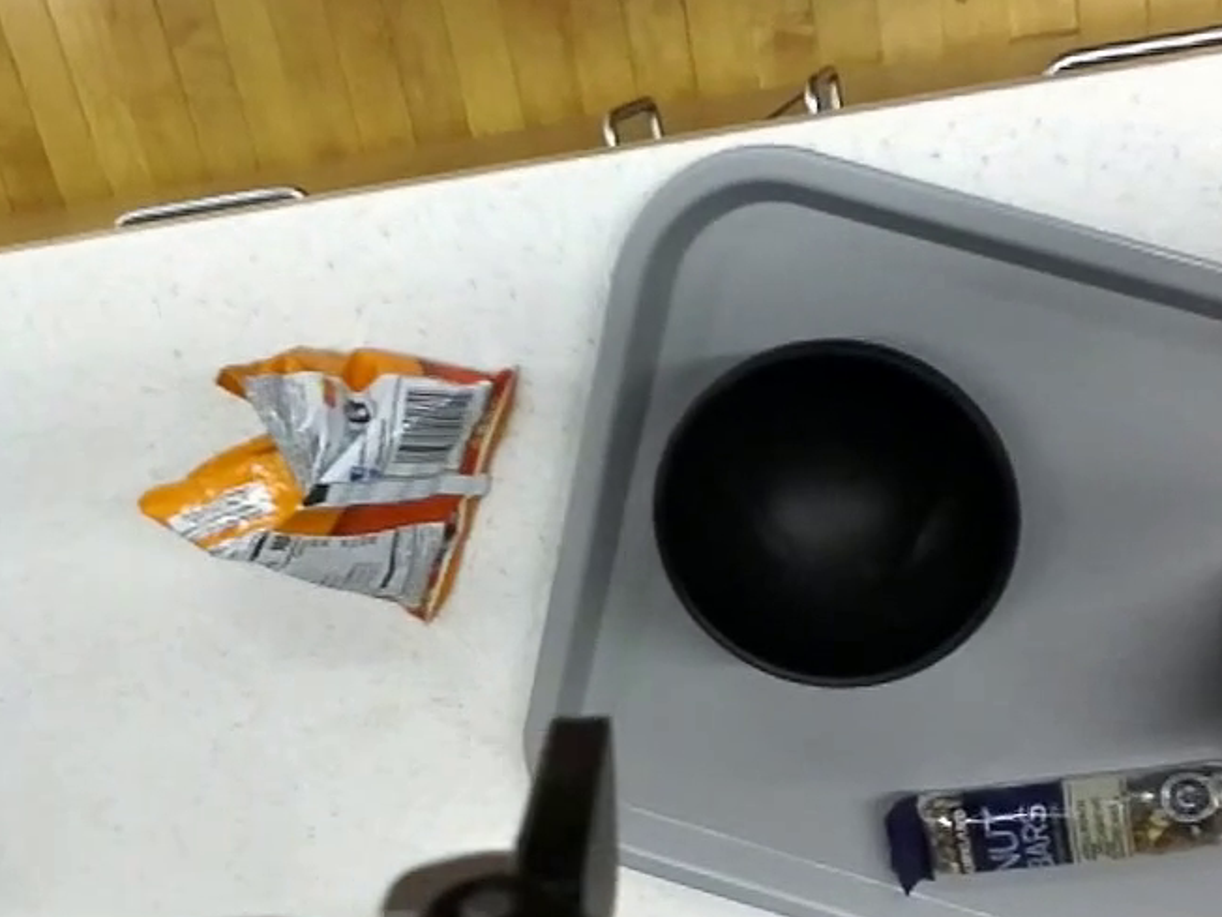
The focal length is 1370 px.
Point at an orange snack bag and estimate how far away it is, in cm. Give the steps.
Pixel: (334, 501)
Edges: (288, 573), (357, 351)
Apparent size = sqrt((357 - 288)^2 + (573 - 351)^2) = 232 px
Real size: about 8.7 cm
Distance from the camera = focal length * real size / apparent size = 1370 * 8.7 / 232 = 51.4 cm
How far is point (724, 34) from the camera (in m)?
1.278
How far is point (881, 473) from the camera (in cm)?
49.7
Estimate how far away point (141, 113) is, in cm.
141.9
